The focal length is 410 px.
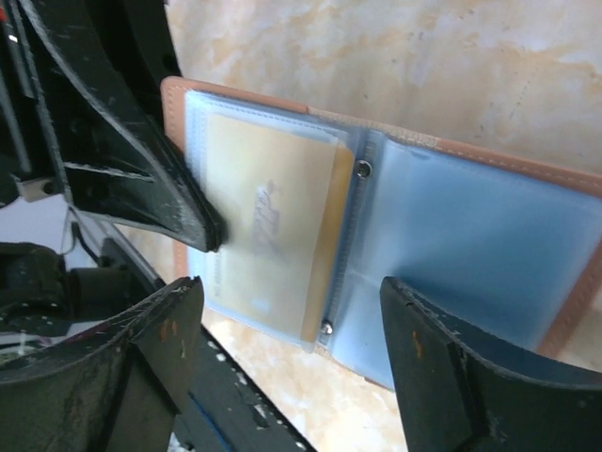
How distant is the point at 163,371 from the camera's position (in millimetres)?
108

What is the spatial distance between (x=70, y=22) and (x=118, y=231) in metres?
0.42

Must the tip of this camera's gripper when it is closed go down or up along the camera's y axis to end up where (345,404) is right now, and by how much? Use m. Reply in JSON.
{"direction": "down", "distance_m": 0.090}

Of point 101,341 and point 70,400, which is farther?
point 101,341

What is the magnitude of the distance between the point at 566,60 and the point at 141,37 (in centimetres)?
18.2

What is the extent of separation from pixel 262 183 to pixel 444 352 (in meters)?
0.08

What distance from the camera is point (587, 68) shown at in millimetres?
169

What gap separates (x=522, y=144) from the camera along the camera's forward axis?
18.6cm

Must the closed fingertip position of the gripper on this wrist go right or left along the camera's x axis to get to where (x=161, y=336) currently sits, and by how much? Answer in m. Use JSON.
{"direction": "left", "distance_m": 0.032}

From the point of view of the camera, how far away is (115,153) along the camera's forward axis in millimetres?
175

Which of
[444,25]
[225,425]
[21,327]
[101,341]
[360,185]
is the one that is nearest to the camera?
[101,341]

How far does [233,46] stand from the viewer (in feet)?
1.18

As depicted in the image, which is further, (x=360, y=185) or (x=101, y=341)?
(x=360, y=185)

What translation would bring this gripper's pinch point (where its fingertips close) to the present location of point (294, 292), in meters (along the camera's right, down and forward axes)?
(0.002, 0.004, 0.008)

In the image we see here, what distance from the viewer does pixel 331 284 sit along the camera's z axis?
149 mm

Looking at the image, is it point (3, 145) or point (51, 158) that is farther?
point (3, 145)

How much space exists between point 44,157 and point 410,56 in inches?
7.73

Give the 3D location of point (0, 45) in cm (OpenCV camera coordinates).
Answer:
(-12.1, -7.3, 16.2)

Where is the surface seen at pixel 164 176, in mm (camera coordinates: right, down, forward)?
(-52, -19, 155)

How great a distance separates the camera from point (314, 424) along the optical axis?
0.892 feet

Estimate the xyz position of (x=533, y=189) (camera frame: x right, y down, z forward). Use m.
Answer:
(0.063, -0.010, 0.110)

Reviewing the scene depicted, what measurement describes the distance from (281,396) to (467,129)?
0.22m

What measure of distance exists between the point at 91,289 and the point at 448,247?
1.390ft

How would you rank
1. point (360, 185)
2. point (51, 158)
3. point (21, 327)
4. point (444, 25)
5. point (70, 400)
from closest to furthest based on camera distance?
1. point (70, 400)
2. point (360, 185)
3. point (51, 158)
4. point (444, 25)
5. point (21, 327)

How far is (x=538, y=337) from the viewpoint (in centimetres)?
12.1

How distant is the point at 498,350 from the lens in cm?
8.2

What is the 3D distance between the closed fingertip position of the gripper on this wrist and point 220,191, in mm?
43
